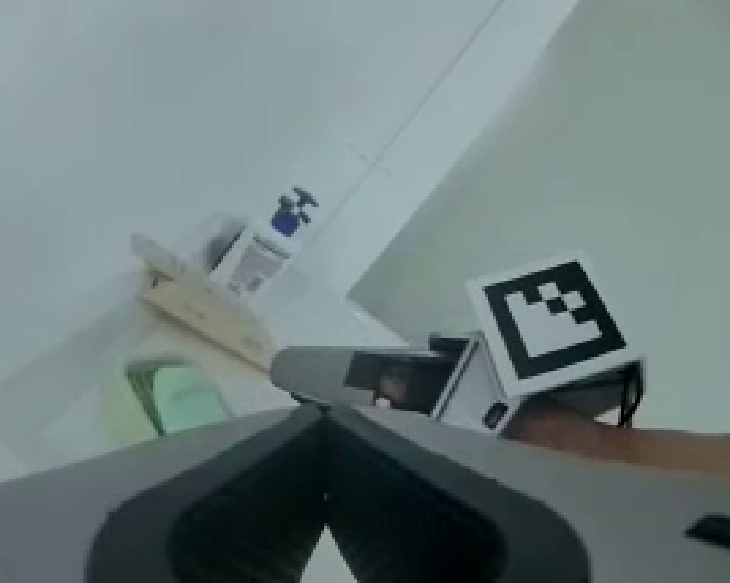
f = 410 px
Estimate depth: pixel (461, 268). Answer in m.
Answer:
0.816 metres
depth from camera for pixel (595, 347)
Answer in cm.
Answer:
15.9 centimetres
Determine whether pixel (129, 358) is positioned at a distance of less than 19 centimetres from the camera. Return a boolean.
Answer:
false
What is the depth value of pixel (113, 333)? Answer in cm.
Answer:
29.5 centimetres
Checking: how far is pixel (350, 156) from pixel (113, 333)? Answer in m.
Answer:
0.400 metres
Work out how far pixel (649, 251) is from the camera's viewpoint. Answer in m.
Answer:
0.790 metres
